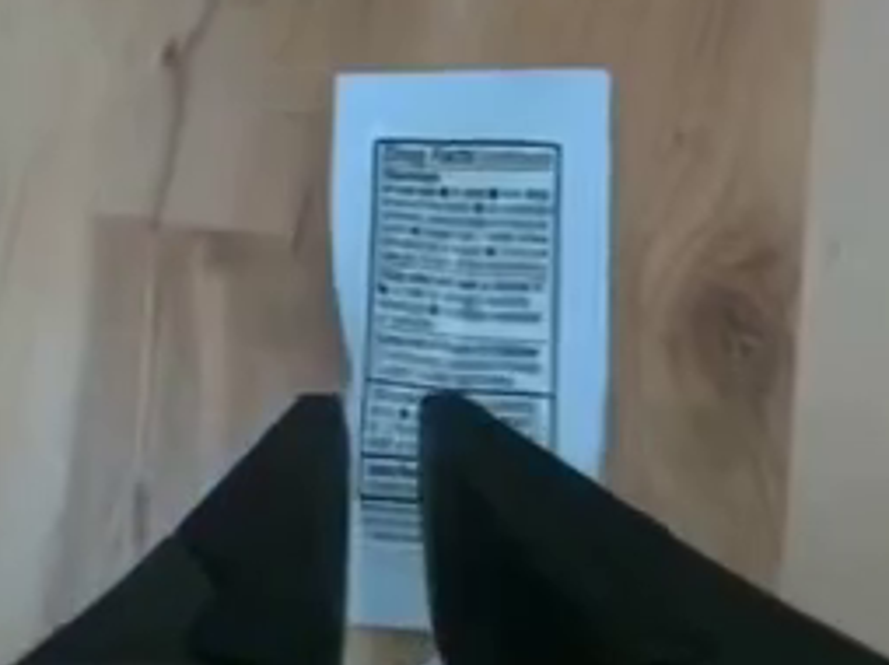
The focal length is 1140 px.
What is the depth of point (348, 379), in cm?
13.4
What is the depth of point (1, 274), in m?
0.15
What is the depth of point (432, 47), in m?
0.15
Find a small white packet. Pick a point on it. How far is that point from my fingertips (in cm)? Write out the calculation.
Where the fingertips would meet: pixel (389, 454), depth ≈ 11.0 cm
Small white packet: pixel (467, 145), depth ≈ 14.0 cm
Forward = object depth − fingertip depth = 14.0 − 11.0 = 3.0 cm
Right of the fingertips ≈ 1.2 cm
Down from the fingertips ≈ -3.3 cm
Total distance = √(forward² + right² + down²) = √(3.0² + 1.2² + (-3.3)²) = 4.6 cm
